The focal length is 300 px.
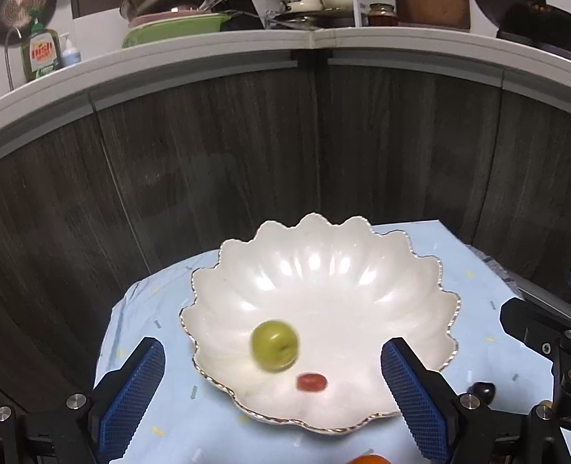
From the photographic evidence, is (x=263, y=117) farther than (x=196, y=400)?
Yes

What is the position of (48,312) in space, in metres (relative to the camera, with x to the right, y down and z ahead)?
(-0.379, 0.120, 0.349)

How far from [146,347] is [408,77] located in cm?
53.3

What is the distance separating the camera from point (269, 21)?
937 mm

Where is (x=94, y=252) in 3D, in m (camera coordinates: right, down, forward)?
(-0.295, 0.026, 0.391)

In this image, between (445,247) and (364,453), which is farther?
(445,247)

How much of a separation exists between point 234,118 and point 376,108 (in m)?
0.264

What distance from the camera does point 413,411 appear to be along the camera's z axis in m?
0.075

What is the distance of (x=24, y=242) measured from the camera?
29.7 cm

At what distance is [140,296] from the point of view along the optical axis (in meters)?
0.382

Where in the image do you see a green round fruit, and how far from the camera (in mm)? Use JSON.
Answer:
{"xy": [275, 345], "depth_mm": 258}

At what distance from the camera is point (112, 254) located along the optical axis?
414 millimetres

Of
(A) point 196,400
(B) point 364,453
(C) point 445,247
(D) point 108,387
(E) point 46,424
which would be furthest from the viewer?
(C) point 445,247

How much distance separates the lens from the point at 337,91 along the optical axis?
557 millimetres

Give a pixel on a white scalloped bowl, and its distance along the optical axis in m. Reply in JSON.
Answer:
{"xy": [320, 270], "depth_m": 0.392}

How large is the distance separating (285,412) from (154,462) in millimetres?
138

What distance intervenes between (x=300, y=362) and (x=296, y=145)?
46.6 centimetres

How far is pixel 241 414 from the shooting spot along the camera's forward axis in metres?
0.243

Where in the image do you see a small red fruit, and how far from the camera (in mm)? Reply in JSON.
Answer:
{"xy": [311, 381], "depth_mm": 255}

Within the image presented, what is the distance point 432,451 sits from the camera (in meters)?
0.059

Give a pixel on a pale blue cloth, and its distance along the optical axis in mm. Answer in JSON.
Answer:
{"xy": [199, 462], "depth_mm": 198}
